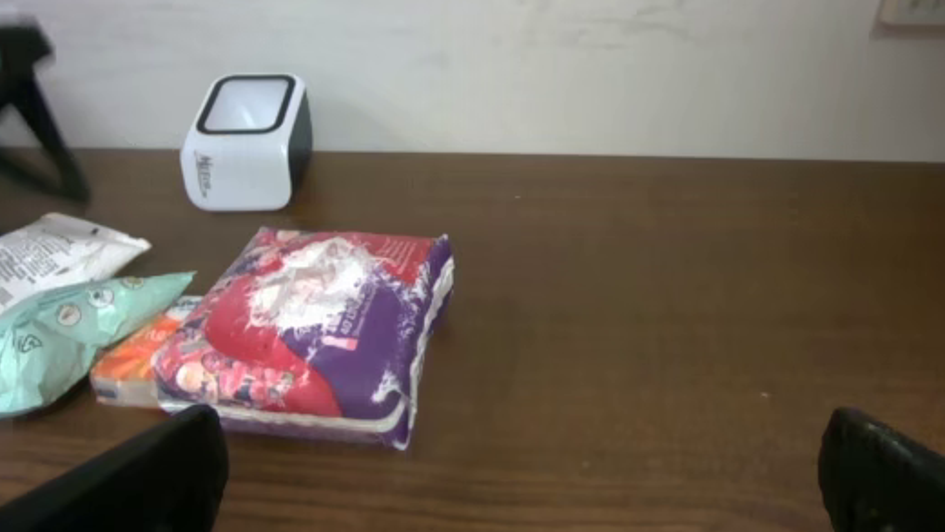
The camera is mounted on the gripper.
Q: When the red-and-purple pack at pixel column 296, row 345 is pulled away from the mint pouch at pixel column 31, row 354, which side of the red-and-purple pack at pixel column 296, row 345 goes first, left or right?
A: Right
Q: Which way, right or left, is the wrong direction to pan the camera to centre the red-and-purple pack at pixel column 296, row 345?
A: Right
